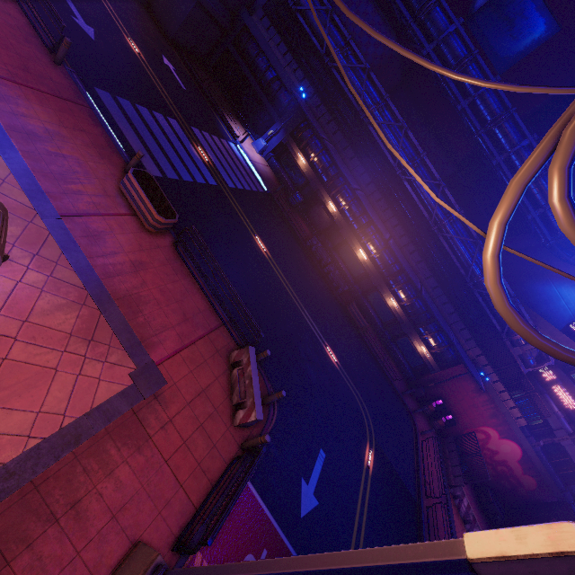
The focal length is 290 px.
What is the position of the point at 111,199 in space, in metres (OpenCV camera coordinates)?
(-6.01, -3.00, 9.84)

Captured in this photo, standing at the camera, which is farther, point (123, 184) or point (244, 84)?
point (244, 84)

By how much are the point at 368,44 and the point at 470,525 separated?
124ft

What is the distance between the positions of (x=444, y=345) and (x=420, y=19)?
26.2 meters

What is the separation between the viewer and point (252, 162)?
2341 cm

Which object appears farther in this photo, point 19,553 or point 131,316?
point 131,316

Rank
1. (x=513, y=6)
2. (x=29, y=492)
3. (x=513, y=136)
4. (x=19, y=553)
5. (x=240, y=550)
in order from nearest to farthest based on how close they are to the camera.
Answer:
(x=19, y=553), (x=29, y=492), (x=240, y=550), (x=513, y=136), (x=513, y=6)

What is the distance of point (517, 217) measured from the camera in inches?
1474

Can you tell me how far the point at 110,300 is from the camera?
7977 millimetres

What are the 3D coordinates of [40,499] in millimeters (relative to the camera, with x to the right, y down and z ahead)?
(-4383, 3760, 5109)

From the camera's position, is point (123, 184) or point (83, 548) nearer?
point (83, 548)

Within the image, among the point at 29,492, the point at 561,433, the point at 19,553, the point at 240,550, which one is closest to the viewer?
the point at 19,553

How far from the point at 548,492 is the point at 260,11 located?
4707 centimetres

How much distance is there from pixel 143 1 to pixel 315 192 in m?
19.6

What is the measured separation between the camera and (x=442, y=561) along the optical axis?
2.82 meters

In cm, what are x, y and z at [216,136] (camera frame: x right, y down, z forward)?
(-511, -1096, 2081)

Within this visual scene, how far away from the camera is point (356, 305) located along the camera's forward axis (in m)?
23.7

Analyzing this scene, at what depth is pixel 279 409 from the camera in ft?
37.7

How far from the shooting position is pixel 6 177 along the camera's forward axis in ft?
24.4

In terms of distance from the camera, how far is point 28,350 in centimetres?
602

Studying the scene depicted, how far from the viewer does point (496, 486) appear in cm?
2581

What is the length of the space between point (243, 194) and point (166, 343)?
43.3ft

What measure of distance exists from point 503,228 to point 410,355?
2576 cm
